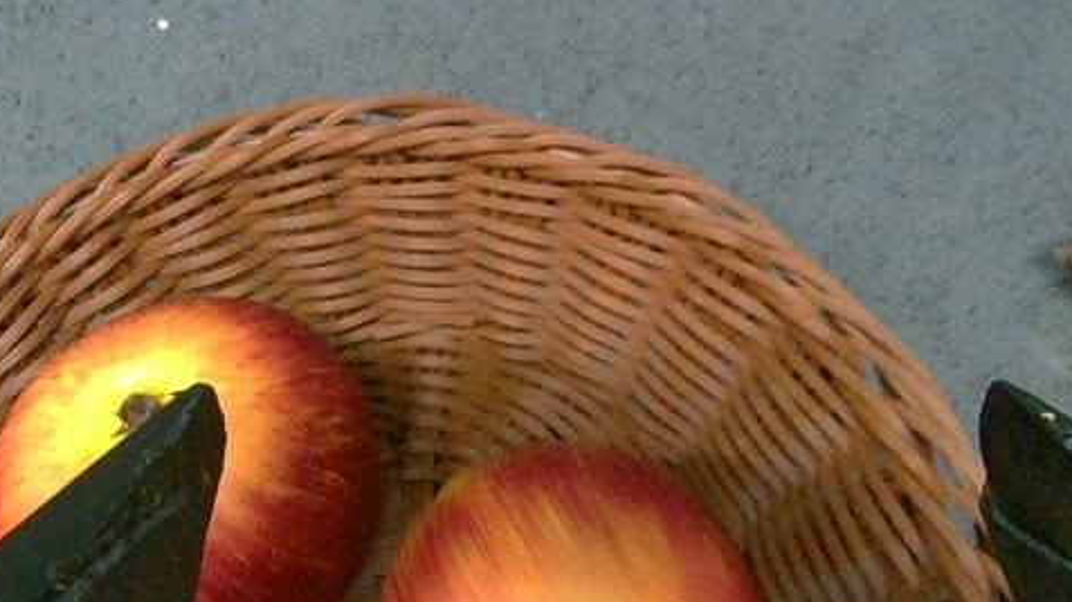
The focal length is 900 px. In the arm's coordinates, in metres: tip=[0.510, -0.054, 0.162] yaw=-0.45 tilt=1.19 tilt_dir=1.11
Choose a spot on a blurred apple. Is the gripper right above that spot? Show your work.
Blurred apple: at (571, 600)
Where the gripper would land: (542, 544)
Offset right in the image ~ 0.004 m
Offset up in the image ~ -0.009 m
Image right, in the arm's axes = (cos(yaw), sin(yaw)) = (cos(-0.45), sin(-0.45)) = (0.900, -0.435)
Image up, in the arm's axes = (-sin(yaw), cos(yaw)) = (0.435, 0.900)
Move = offset right * image right + offset up * image up = 0.004 * (0.900, -0.435) + (-0.009) * (0.435, 0.900) = (0.000, -0.010) m
Goal = tip + move = (0.510, -0.054) + (0.000, -0.010) = (0.510, -0.064) m
Distance to move = sqrt(0.000**2 + (-0.010)**2) = 0.010 m
Lined up (within 0.02 m)? 0.010 < 0.02, so yes
